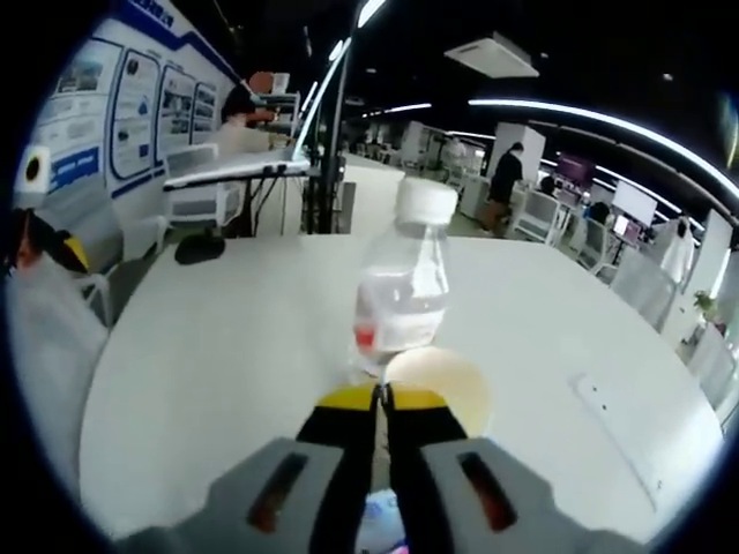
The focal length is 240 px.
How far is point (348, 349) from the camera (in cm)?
24.1
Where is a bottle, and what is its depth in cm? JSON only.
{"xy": [404, 287], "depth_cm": 13.1}
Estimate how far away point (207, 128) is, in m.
2.517
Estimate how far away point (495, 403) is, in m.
0.199
